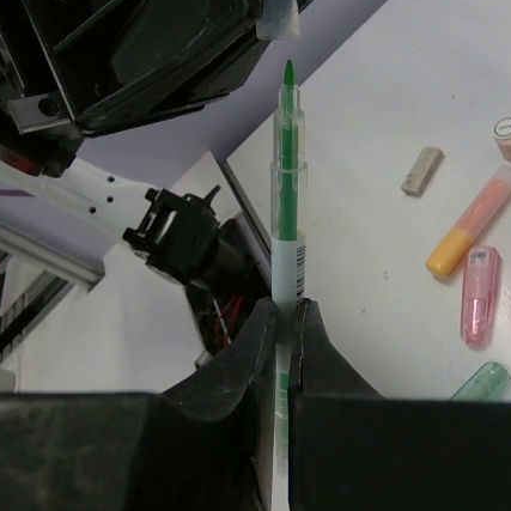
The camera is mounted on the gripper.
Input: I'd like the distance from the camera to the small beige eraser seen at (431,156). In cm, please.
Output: 48.1 cm, roughly.
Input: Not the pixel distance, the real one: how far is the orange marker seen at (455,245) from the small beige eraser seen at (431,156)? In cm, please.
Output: Roughly 12.0 cm.
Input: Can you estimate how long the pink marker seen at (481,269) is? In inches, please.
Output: Roughly 3.3 in at its longest.
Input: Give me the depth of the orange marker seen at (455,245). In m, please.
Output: The depth is 0.406 m.
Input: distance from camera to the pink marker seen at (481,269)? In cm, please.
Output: It's 38.4 cm away.
